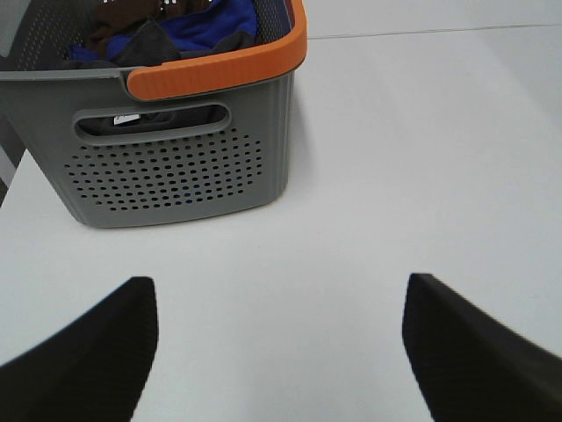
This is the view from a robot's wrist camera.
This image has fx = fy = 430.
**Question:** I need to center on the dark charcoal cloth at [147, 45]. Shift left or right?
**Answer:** left

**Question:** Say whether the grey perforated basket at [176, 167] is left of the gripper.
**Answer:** yes

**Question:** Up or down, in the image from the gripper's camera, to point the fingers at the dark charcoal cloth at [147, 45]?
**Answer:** up

